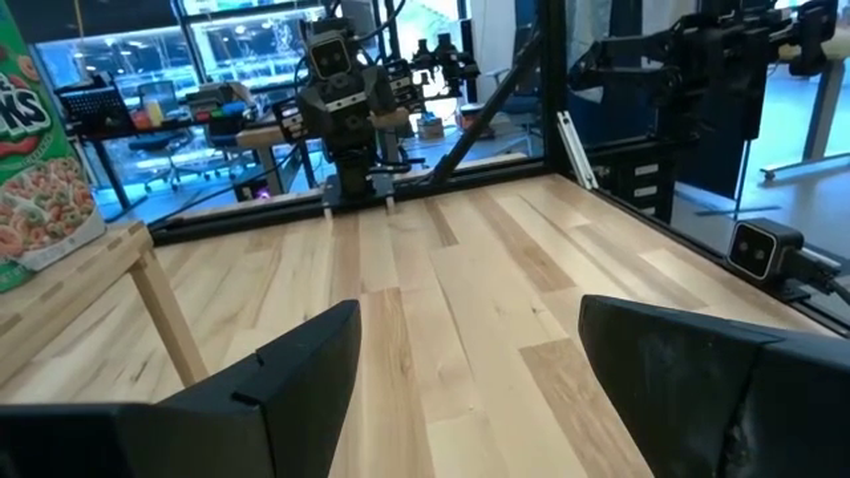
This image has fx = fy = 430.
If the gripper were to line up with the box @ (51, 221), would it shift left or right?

left

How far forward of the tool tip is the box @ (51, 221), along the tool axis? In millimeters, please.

107

